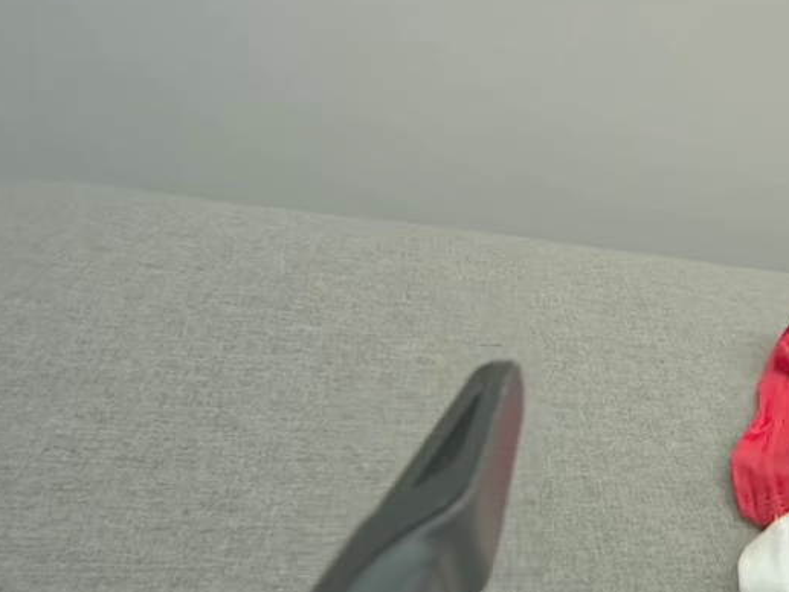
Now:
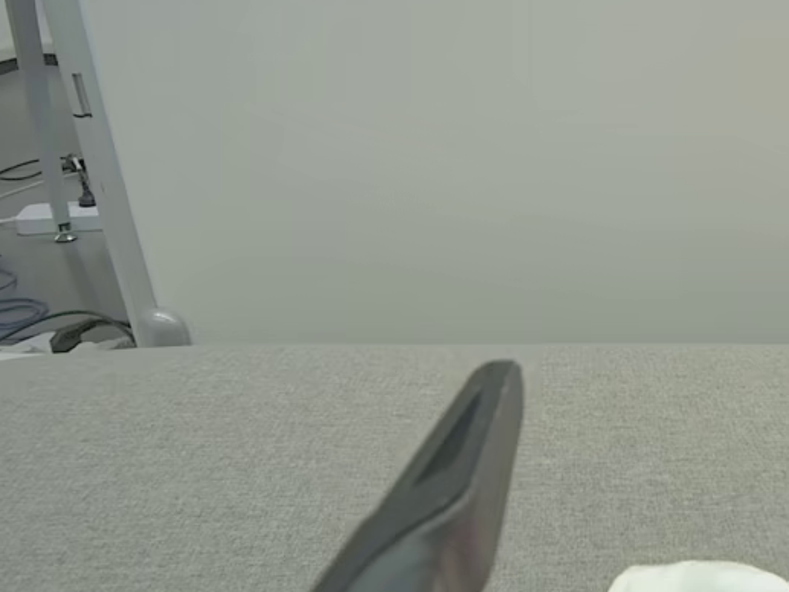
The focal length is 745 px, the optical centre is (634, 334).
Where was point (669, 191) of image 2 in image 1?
[511, 76]
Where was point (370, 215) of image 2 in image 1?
[167, 52]
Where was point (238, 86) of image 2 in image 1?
out of view
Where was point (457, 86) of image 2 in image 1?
out of view
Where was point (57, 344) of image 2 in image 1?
out of view
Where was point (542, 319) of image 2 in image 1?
[363, 197]
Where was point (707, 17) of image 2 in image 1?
out of view
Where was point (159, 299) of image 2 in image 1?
out of view
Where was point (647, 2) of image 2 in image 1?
out of view
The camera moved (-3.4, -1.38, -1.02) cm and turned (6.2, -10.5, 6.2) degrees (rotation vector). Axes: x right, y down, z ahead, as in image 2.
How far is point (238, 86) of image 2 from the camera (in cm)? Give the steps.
Same point in image 1: out of view, so can't triangulate
Estimated depth ≈ 58.1 cm
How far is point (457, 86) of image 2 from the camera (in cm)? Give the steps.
Same point in image 1: out of view, so can't triangulate
Estimated depth ≈ 58.6 cm
